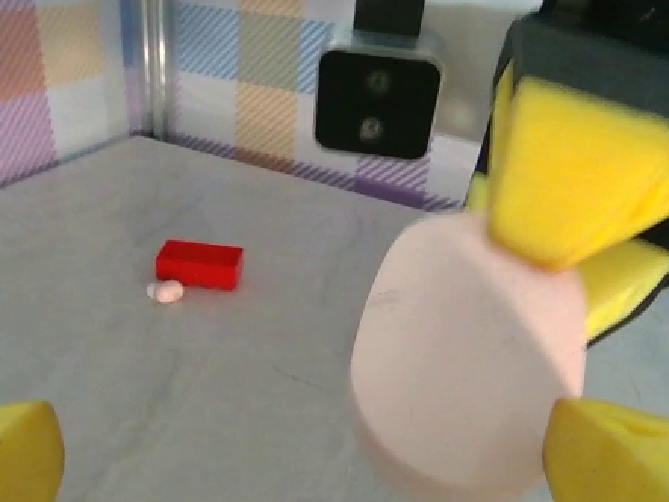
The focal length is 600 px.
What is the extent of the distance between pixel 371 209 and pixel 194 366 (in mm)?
289

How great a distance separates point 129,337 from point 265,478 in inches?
5.83

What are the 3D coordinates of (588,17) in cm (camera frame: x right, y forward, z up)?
(7.0, 16.4, 6.5)

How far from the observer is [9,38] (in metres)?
0.576

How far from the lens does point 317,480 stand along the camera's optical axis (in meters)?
0.321

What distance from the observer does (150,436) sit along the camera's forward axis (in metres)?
0.334

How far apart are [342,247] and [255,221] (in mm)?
91

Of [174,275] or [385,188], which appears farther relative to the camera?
[385,188]

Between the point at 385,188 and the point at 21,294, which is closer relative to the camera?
the point at 21,294

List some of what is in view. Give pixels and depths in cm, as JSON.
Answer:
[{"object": "close pink case", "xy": [465, 375], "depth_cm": 10.7}, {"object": "tiny pink earbud", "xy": [168, 289], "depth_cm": 43.9}]

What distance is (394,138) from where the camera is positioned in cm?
20.4

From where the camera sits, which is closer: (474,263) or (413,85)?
(474,263)

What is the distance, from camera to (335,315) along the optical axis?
1.482 ft

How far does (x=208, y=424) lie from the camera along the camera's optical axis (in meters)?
0.346

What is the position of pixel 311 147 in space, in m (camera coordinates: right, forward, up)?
(-0.030, 0.746, 0.131)

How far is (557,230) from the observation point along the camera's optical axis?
0.116 m

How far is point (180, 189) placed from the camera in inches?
24.32

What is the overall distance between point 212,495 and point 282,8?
1.827 ft
